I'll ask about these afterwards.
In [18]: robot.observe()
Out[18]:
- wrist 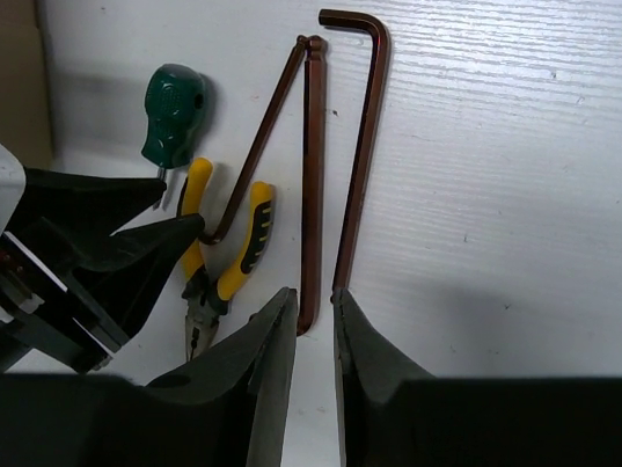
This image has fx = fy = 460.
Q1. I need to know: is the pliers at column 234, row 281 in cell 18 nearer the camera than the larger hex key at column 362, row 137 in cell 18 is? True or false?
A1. false

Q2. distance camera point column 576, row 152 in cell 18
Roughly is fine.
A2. 20 cm

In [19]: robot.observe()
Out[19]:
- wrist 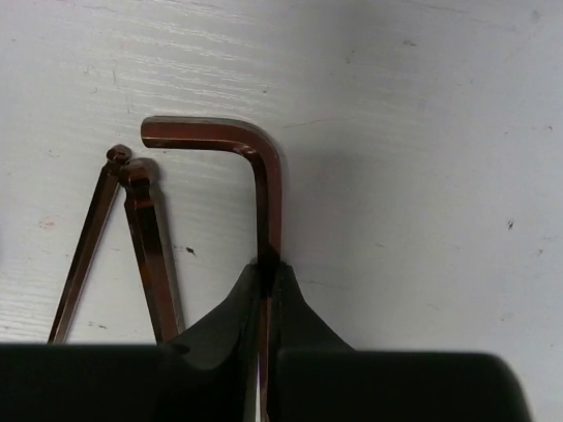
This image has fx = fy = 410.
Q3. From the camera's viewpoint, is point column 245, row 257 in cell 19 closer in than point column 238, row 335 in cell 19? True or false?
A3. false

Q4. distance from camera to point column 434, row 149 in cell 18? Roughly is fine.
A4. 23 cm

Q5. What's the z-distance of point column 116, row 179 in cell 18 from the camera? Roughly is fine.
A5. 25 cm

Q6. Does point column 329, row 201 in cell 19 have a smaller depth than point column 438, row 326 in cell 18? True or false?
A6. true

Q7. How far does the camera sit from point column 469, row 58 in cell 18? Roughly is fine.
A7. 22 cm

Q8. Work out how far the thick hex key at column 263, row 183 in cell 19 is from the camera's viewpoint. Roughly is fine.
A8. 13 cm

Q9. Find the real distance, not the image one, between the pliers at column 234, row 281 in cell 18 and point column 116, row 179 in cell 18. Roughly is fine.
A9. 9 cm

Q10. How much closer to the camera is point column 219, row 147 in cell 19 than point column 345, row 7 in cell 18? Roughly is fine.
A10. 11 cm

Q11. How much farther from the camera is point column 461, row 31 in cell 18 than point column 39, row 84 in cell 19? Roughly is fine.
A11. 10 cm

